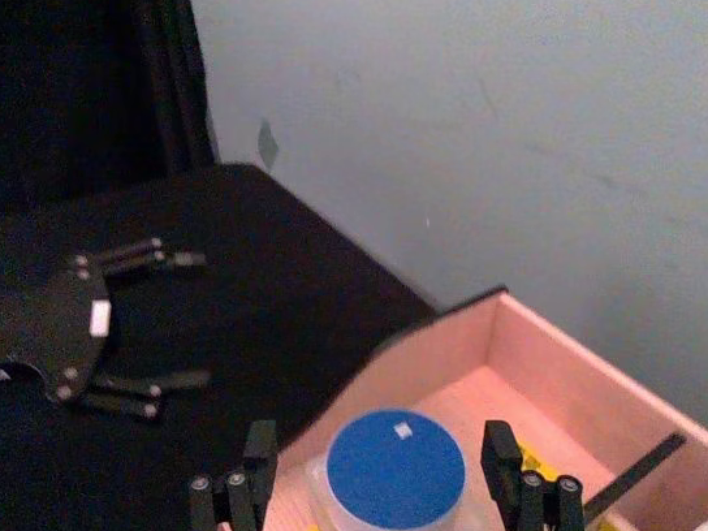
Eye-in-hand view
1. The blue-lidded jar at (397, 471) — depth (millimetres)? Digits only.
190
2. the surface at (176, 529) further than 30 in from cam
No.
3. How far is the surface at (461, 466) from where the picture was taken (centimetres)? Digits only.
19.0
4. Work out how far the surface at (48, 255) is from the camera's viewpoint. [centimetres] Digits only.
58.2
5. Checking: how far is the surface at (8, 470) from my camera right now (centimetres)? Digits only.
34.6
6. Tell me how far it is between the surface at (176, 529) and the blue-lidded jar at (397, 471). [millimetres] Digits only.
196
